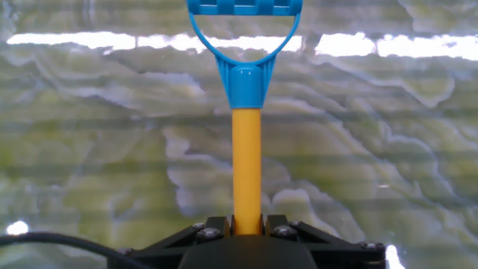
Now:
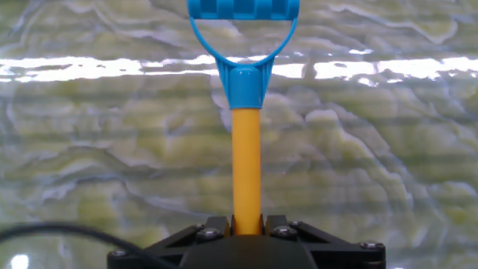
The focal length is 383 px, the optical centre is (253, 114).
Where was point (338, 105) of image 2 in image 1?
[309, 186]
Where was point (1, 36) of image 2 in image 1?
out of view
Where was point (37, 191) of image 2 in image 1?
out of view
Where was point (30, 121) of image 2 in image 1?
out of view
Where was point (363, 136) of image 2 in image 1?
[336, 225]
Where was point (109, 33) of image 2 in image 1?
[51, 92]
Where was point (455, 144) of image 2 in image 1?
[438, 235]
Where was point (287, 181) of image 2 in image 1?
out of view
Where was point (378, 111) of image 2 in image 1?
[354, 194]
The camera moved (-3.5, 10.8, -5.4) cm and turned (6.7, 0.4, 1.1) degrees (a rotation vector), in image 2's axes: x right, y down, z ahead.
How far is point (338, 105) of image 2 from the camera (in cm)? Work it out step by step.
Match in image 1: (309, 186)
Lens distortion: small
Corrected for the turn = (309, 186) rotated by (-6.7, -0.4, -1.1) degrees = (310, 232)
Shift in y = 232 - 105 = 127 px
Pixels from centre = 232 - 114 = 118 px
Depth = (focal length * move down - pixels from centre * move ahead) / shift = (383 * 10.8 - 118 * (-5.4)) / 127 = (4136.4 - (-637.2)) / 127 = 4773.6 / 127 = 37.6 cm
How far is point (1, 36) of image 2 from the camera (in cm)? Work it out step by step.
Match in image 1: out of view, so can't triangulate
Depth by eye ≈ 39.1 cm
